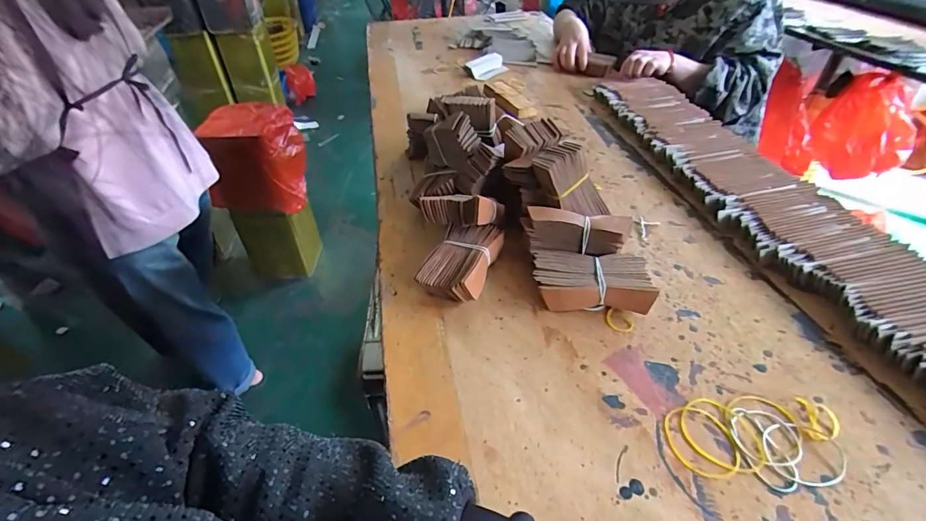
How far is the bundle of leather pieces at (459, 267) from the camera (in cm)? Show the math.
Edge pixels: (487, 224), (452, 300)
Actual size ≈ 10.3 cm
Size in pixels = √((487 - 452)² + (300 - 224)²) = 84 px
Focal length ≈ 440 px
Distance = focal length · actual size / size in pixels = 440 · 10.3 / 84 = 54.0 cm
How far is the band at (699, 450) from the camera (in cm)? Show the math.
Edge pixels: (669, 411), (733, 475)
Actual size ≈ 7.9 cm
Size in pixels = √((733 - 669)² + (475 - 411)²) = 91 px
Distance = focal length · actual size / size in pixels = 440 · 7.9 / 91 = 38.2 cm
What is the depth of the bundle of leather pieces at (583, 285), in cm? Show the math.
Edge pixels: (535, 280), (654, 285)
Actual size ≈ 13.9 cm
Size in pixels = √((654 - 535)² + (285 - 280)²) = 119 px
Distance = focal length · actual size / size in pixels = 440 · 13.9 / 119 = 51.4 cm
